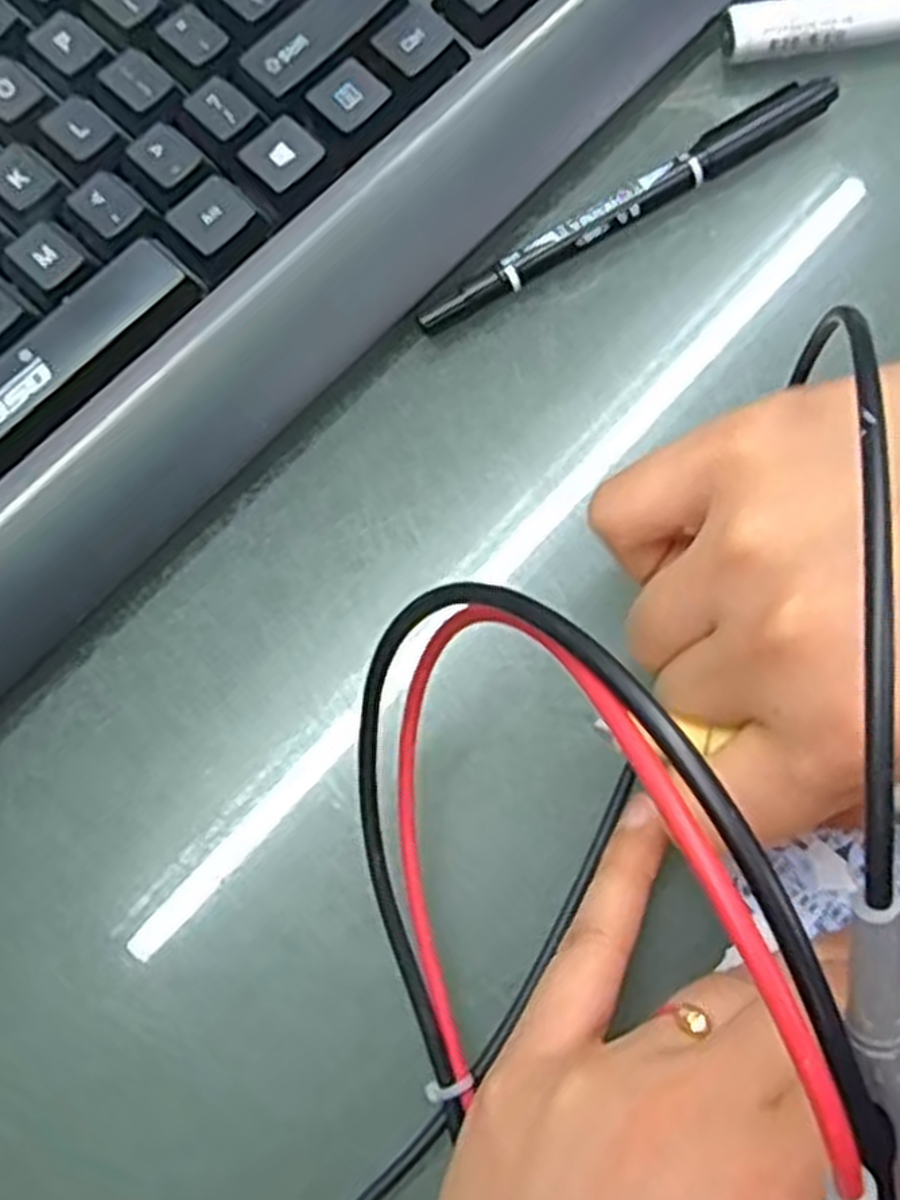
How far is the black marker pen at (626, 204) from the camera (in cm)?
28.9
